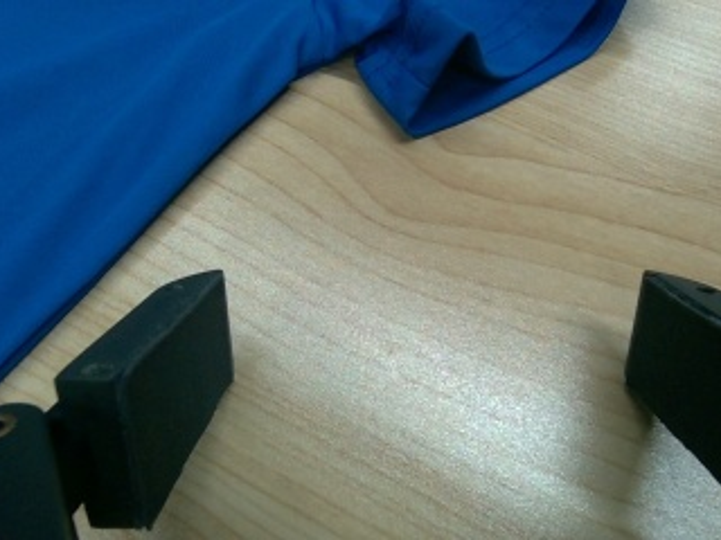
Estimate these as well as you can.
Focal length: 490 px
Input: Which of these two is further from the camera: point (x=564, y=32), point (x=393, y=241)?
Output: Point (x=564, y=32).
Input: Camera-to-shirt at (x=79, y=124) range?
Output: Approx. 13.7 centimetres.
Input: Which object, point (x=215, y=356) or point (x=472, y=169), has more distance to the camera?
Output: Point (x=472, y=169).
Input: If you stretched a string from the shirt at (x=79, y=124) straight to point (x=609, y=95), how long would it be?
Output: Approx. 14.9 centimetres.
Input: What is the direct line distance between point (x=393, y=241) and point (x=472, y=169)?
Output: Approx. 3.0 centimetres.
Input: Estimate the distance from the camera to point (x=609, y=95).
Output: Approx. 13.7 centimetres.
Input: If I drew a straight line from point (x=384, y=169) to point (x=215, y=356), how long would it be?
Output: Approx. 6.8 centimetres.
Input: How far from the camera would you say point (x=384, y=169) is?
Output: Approx. 12.8 centimetres.
